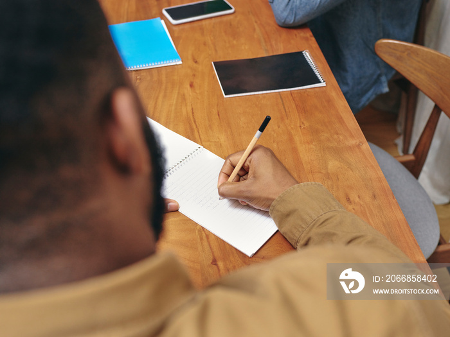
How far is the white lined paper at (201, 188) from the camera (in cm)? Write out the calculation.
Edges: (148, 118), (269, 238)
Actual size ≈ 32.0 cm
Apparent size = sqrt((269 - 148)^2 + (238 - 118)^2) = 170 px
Focal length ≈ 360 px
Depth = focal length * actual size / apparent size = 360 * 32.0 / 170 = 67.8 cm
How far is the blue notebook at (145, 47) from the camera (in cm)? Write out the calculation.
Edges: (109, 25), (181, 62)
Actual size ≈ 22.9 cm
Apparent size = sqrt((181 - 109)^2 + (62 - 25)^2) = 81 px
Depth = focal length * actual size / apparent size = 360 * 22.9 / 81 = 101.8 cm
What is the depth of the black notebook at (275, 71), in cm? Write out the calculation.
Edges: (218, 80), (317, 67)
Actual size ≈ 25.8 cm
Apparent size = sqrt((317 - 218)^2 + (80 - 67)^2) = 100 px
Depth = focal length * actual size / apparent size = 360 * 25.8 / 100 = 92.9 cm
